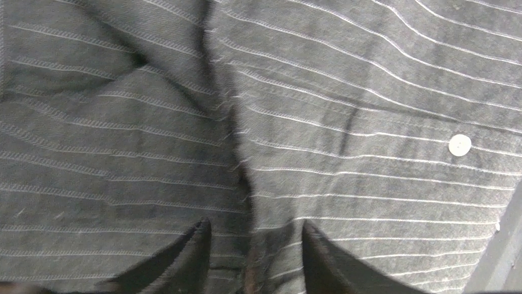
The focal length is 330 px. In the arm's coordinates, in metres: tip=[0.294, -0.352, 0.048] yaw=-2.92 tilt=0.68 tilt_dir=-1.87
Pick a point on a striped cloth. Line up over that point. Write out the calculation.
Striped cloth: at (354, 98)
Where the gripper would land: (255, 226)
Error right in the picture ≈ 0.052 m
Error up in the picture ≈ 0.056 m
Picture right, in the arm's axes = (cos(yaw), sin(yaw)) = (cos(-2.92), sin(-2.92)) = (-0.976, -0.220)
Picture up, in the arm's axes = (-sin(yaw), cos(yaw)) = (0.220, -0.976)
Move = error right * picture right + error up * picture up = 0.052 * (-0.976, -0.220) + 0.056 * (0.220, -0.976) = (-0.038, -0.066) m
Goal = tip + move = (0.294, -0.352) + (-0.038, -0.066) = (0.256, -0.418) m
Distance to move = sqrt((-0.038)^2 + (-0.066)^2) = 0.076 m
Lined up already (within 0.02 m)? 0.076 >= 0.02, so no
